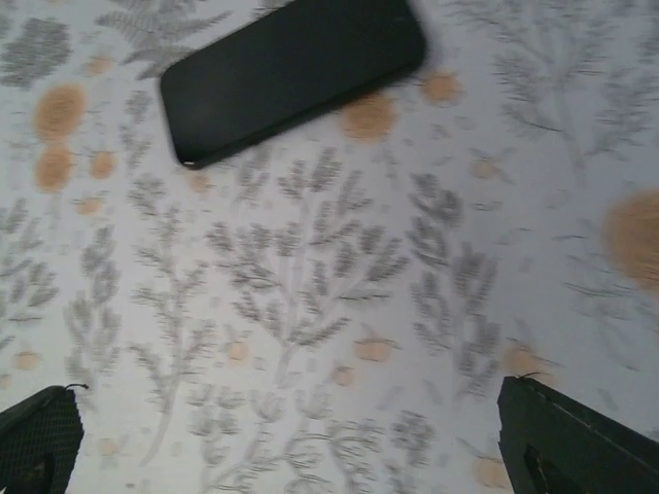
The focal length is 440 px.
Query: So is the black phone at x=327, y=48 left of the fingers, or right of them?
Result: right
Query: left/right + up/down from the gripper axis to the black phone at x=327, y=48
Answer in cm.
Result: right: 1.7; up: 6.8
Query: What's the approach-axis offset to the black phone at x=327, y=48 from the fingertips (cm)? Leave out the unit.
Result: 18.8
